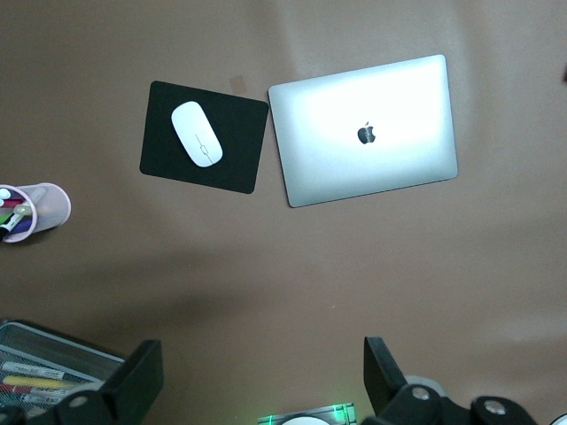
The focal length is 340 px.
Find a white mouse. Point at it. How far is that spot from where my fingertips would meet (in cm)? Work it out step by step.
Where the fingertips would meet: at (264, 345), depth ≈ 16.4 cm
White mouse: at (197, 147), depth ≈ 58.0 cm
Forward = object depth − fingertip depth = 58.0 − 16.4 = 41.6 cm
Right of the fingertips ≈ -14.1 cm
Down from the fingertips ≈ -17.9 cm
Distance = √(forward² + right² + down²) = √(41.6² + (-14.1)² + (-17.9)²) = 47.4 cm
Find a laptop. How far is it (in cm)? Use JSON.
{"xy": [368, 134], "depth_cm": 59.3}
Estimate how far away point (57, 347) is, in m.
0.619
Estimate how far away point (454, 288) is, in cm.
64.1
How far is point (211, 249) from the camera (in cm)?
63.0
